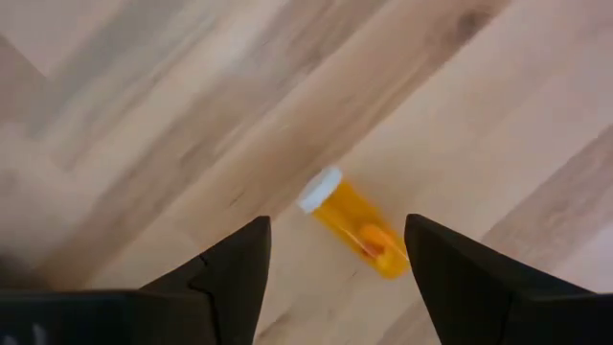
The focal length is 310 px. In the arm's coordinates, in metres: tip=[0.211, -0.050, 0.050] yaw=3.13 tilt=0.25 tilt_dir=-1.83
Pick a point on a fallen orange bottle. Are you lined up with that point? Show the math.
Fallen orange bottle: pixel (353, 222)
Where the gripper would land: (324, 203)
Gap right in the picture ≈ 0.016 m
Gap up in the picture ≈ -0.011 m
Picture right, in the arm's axes = (cos(yaw), sin(yaw)) = (cos(3.13), sin(3.13)) = (-1.000, 0.012)
Picture up, in the arm's axes = (-sin(yaw), cos(yaw)) = (-0.012, -1.000)
Move = gap right × picture right + gap up × picture up = 0.016 × (-1.000, 0.012) + (-0.011) × (-0.012, -1.000) = (-0.016, 0.011) m
New position = tip + move = (0.211, -0.050) + (-0.016, 0.011) = (0.195, -0.039) m
Distance to move = √((-0.016)² + 0.011²) = 0.019 m
Lined up (within 0.02 m)? 0.019 < 0.02, so yes
